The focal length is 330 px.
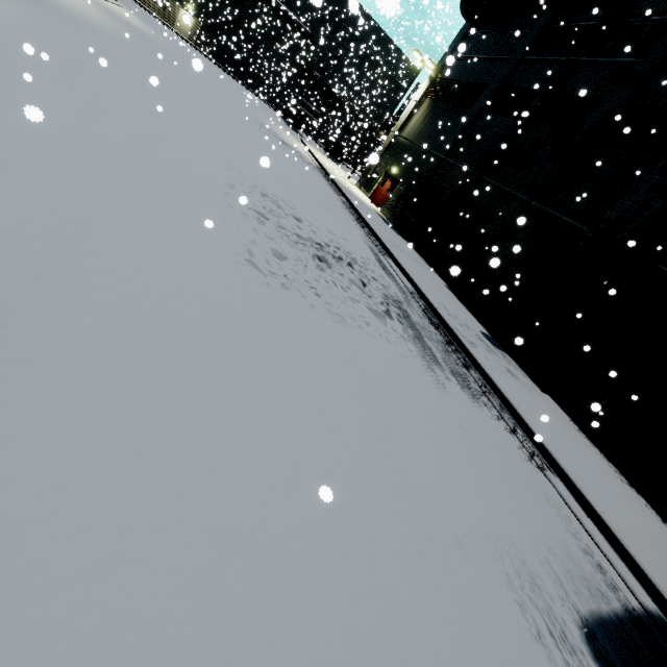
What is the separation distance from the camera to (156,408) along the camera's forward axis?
2.58 m

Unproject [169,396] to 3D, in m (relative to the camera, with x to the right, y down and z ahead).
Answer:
(-1.33, 0.51, 2.71)

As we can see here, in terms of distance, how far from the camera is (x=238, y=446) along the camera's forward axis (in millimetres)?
2775

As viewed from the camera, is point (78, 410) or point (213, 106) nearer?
point (78, 410)

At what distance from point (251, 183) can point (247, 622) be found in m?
9.60

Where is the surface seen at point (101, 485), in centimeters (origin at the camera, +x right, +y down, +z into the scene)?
(-139, 91, 200)

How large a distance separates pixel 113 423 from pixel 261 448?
1136 mm

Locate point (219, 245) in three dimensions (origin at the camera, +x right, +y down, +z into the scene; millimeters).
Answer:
(-1813, -1399, 5297)

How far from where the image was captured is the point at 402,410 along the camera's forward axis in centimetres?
494

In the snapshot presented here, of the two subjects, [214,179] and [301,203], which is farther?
[301,203]

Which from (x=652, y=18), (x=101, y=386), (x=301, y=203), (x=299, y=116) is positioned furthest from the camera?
(x=299, y=116)

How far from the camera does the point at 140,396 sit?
101 inches

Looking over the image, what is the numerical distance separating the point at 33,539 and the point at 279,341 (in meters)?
2.91

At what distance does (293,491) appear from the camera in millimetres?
2771

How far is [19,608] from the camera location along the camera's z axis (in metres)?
1.47

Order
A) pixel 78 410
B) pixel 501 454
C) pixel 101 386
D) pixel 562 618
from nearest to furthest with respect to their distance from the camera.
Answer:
pixel 78 410
pixel 101 386
pixel 562 618
pixel 501 454

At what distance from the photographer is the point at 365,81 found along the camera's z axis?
45.6 metres

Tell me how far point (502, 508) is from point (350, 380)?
2.72 meters

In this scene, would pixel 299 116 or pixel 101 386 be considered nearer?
pixel 101 386

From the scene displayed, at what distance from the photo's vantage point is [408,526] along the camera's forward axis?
3248mm

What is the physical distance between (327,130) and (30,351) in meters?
54.9

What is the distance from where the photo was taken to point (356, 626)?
228 centimetres

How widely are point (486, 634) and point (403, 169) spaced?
2581 centimetres
